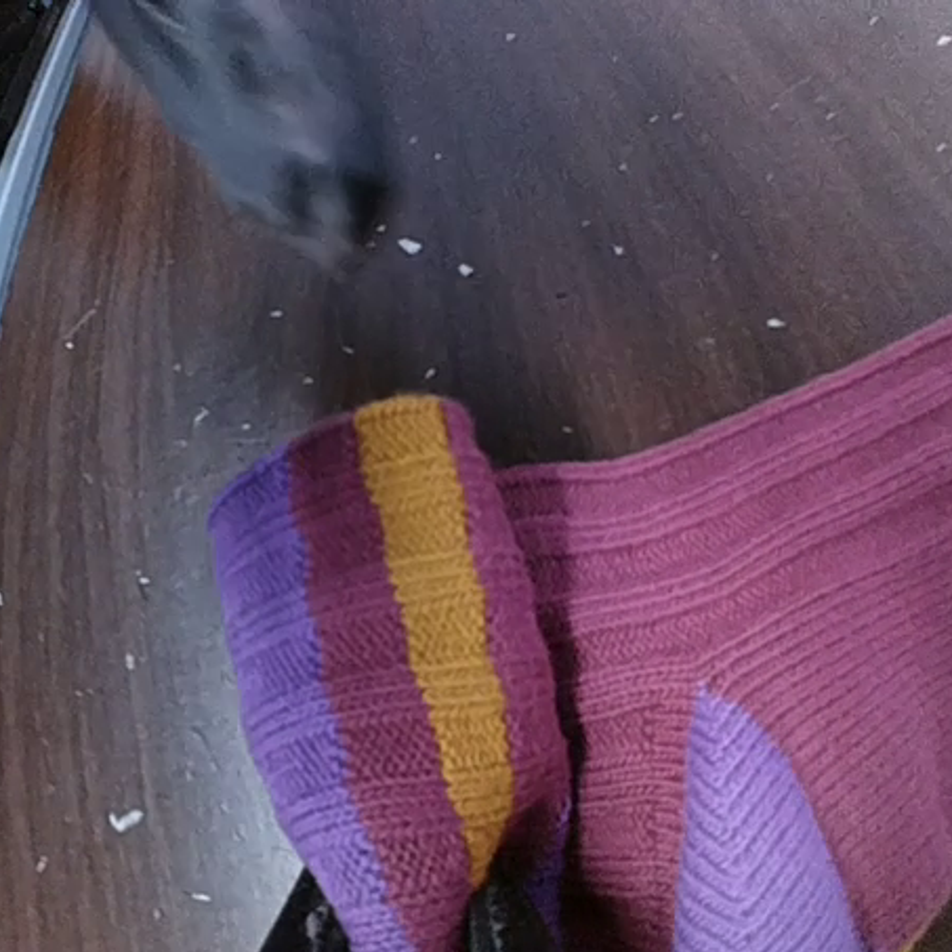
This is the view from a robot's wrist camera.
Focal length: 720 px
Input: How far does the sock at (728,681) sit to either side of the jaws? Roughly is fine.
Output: right: 0.05 m
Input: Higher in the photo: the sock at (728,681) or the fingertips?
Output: the sock at (728,681)
